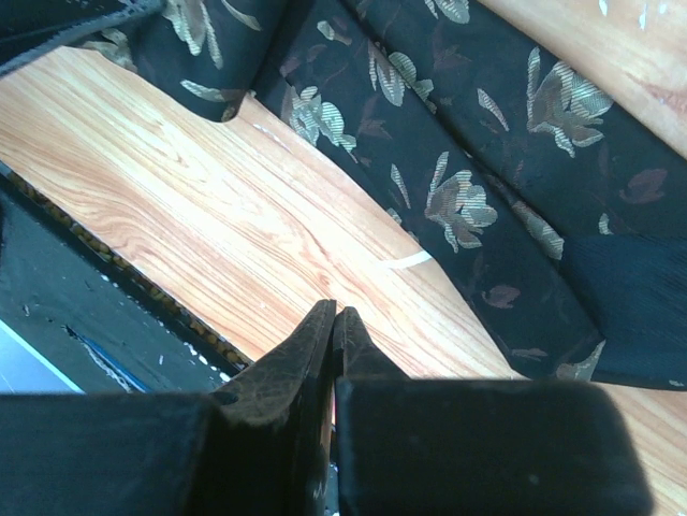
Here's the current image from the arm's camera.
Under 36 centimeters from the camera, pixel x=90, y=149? yes
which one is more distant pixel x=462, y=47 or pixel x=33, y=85 pixel x=33, y=85
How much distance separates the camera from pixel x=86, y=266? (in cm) 28.2
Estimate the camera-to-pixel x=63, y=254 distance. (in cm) 28.8
